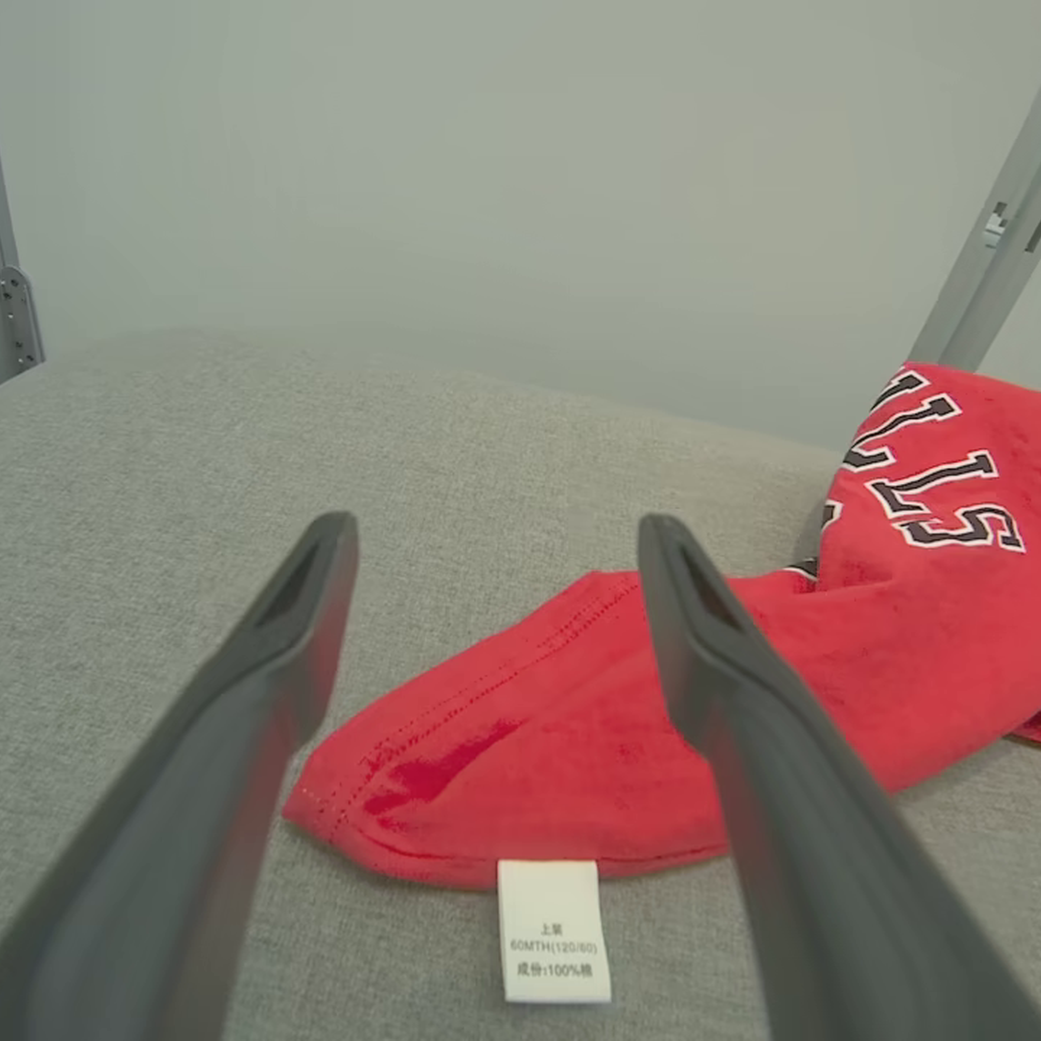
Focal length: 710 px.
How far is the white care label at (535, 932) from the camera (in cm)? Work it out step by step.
Actual span ≈ 2.5 cm
Endpoints: (500, 935), (601, 929)
Span in the image = sqrt((601 - 500)^2 + (935 - 929)^2) = 101 px
Distance from the camera = focal length * actual span / span in the image = 710 * 2.5 / 101 = 17.6 cm
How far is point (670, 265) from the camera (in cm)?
68.0
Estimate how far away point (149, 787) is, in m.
0.064
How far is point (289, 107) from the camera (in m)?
0.661
